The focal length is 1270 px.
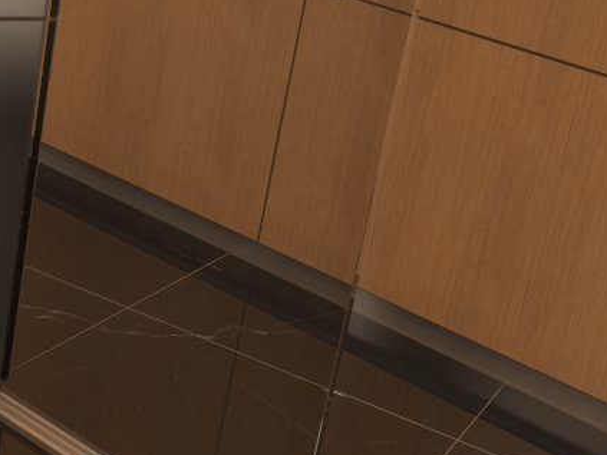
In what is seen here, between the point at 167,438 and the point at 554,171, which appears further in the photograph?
the point at 554,171

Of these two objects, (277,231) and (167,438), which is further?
(167,438)

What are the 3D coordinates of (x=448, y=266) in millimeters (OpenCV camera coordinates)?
(408, 108, 3620)

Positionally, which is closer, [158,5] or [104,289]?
[158,5]

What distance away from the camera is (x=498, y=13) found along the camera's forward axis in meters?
3.39

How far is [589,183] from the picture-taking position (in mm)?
3329

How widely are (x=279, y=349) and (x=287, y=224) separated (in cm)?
25

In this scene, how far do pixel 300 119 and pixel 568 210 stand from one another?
50.0 inches

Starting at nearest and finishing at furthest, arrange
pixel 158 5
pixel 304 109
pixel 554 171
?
pixel 304 109, pixel 158 5, pixel 554 171

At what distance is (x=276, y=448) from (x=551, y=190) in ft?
4.12

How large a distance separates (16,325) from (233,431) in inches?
25.3

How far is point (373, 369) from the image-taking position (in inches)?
140

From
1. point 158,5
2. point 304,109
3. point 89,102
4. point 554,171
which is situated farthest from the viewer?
point 554,171

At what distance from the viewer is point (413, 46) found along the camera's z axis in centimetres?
356

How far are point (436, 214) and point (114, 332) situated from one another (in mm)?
1218

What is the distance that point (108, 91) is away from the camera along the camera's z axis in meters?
2.60

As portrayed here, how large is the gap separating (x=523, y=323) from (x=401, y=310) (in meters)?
0.43

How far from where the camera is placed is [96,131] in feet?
8.66

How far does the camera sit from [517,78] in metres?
3.39

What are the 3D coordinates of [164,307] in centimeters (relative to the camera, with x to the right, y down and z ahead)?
(-29, 16, 261)

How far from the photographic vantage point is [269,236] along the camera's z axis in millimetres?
2419

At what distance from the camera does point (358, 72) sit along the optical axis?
2.24 meters

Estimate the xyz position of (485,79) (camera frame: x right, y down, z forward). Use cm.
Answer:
(49, -40, 345)
